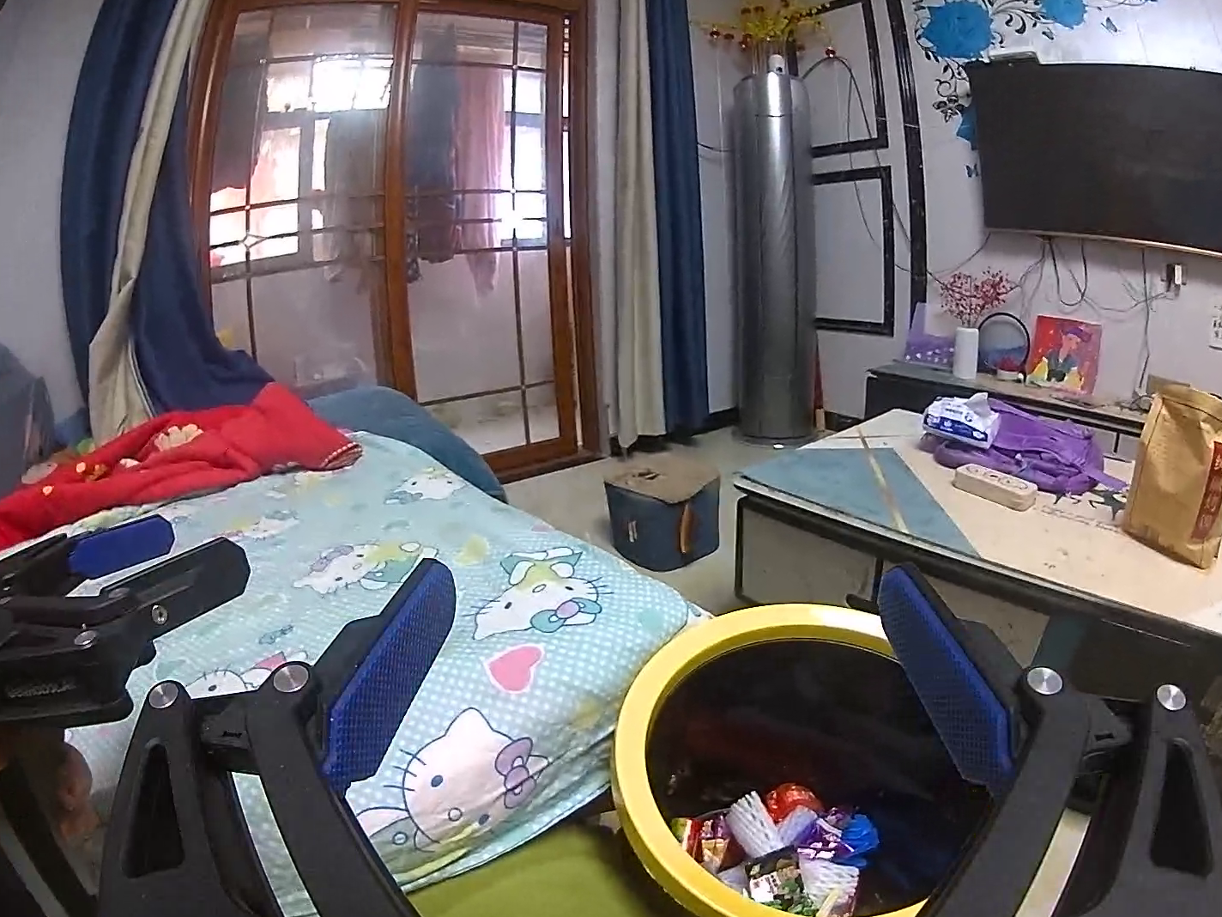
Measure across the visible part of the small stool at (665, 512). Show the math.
Actual size ≈ 32.0 cm
Opposite edges: (608, 520), (719, 506)
Size in the image = √((719 − 608)² + (520 − 506)²) = 112 px
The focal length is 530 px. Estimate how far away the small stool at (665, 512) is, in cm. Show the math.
Distance from the camera = focal length × actual size ÷ size in the image = 530 × 32.0 ÷ 112 = 151.4 cm
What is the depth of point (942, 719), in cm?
7.8
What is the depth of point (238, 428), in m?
0.57
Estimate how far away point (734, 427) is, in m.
2.75
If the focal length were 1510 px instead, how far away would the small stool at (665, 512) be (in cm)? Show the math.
Distance from the camera = focal length × actual size ÷ size in the image = 1510 × 32.0 ÷ 112 = 431.4 cm
